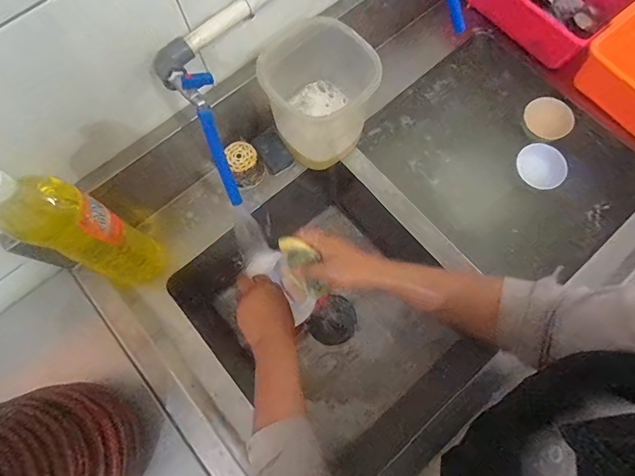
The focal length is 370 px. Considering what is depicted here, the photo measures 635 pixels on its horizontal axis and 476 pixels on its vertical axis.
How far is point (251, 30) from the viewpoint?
55.0 cm

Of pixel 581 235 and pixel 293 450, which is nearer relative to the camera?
pixel 293 450

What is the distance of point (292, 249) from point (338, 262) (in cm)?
6.7

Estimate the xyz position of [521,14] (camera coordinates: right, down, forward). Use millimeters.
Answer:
(391, -429, 704)

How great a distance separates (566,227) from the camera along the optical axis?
2.208 feet

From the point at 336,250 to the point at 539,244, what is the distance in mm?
413

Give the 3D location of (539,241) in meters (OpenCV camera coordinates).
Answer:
(0.406, 0.007, 0.674)

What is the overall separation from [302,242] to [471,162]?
0.423 m

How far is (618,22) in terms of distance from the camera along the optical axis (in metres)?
0.693

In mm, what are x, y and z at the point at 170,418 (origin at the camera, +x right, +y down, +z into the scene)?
(-226, 276, 568)

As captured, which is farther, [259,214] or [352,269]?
[259,214]

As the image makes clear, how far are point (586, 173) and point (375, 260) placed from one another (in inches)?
19.91

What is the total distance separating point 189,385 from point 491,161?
685 mm

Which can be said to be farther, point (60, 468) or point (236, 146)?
point (236, 146)

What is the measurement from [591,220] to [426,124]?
34.6 centimetres

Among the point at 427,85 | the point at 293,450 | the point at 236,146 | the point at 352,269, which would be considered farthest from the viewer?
the point at 427,85

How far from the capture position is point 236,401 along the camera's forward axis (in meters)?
0.584

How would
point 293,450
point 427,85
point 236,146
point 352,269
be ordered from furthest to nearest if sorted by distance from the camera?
point 427,85 > point 236,146 > point 352,269 > point 293,450

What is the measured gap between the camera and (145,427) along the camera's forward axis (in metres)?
0.561

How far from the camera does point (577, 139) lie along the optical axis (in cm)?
70.8

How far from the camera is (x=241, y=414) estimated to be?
0.574 metres

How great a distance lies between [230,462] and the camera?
549 mm

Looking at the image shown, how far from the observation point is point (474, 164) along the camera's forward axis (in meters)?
0.732
